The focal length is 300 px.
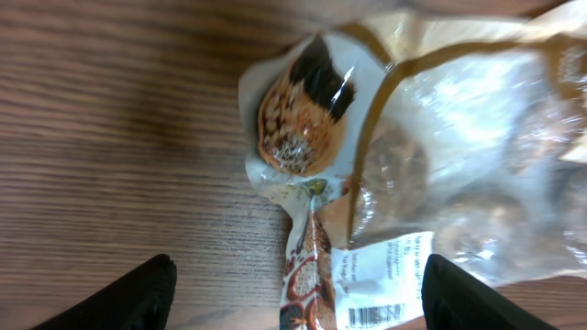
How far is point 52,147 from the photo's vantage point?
0.117 meters

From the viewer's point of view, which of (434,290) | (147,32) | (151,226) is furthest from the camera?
(151,226)

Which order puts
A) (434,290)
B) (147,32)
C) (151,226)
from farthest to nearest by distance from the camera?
(151,226)
(147,32)
(434,290)

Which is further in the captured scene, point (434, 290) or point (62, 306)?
point (62, 306)

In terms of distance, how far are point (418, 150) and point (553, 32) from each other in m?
0.065

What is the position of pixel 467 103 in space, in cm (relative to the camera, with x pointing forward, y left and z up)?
(10.1, -5.9, 2.1)

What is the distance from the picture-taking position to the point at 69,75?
4.22 inches

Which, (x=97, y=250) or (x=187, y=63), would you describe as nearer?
(x=187, y=63)

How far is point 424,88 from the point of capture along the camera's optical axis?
3.77 inches

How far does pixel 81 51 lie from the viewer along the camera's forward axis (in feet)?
0.343

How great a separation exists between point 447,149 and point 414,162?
1.3 cm

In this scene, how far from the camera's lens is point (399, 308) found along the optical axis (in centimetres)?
12.2

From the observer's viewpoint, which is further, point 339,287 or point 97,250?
point 97,250

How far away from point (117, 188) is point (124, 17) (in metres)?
0.067

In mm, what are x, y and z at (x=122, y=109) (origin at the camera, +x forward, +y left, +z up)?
(113, 66, 22)

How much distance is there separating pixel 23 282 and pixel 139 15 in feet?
0.455

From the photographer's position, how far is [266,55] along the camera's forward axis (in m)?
0.109

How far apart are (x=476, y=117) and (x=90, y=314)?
0.405 feet

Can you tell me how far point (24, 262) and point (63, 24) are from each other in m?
0.111

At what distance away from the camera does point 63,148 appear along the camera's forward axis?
0.385ft

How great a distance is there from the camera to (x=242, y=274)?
14.9 cm

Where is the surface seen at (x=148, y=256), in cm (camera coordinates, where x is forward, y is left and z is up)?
(14.1, 7.0, -4.3)

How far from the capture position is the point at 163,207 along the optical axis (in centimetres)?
13.1
